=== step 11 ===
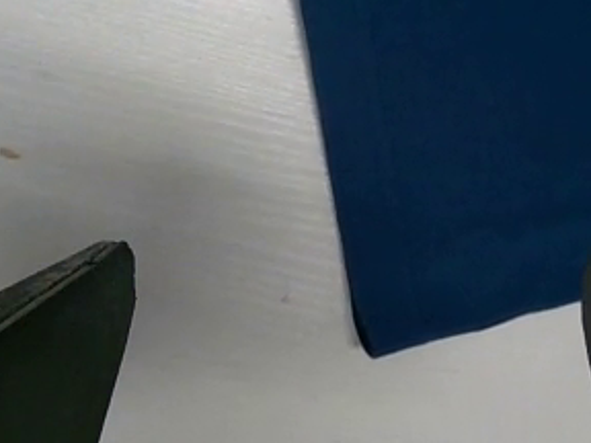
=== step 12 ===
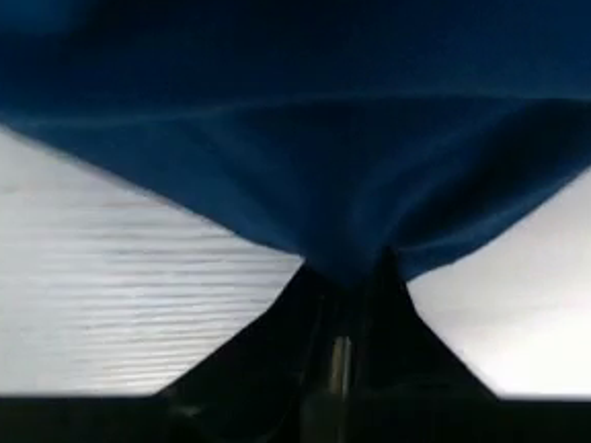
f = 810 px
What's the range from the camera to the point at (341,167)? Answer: about 12.4 cm
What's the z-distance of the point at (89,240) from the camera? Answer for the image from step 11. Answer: about 29.7 cm
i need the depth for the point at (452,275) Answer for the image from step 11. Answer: about 31.9 cm
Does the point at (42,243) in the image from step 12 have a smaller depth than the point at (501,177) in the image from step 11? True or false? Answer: true
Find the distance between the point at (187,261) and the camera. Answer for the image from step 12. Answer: about 14.8 cm
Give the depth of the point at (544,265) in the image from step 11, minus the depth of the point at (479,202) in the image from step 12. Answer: 19.2 cm
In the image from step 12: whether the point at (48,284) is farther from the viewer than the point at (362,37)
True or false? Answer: true
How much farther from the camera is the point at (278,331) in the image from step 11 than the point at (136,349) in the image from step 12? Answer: 15.1 cm
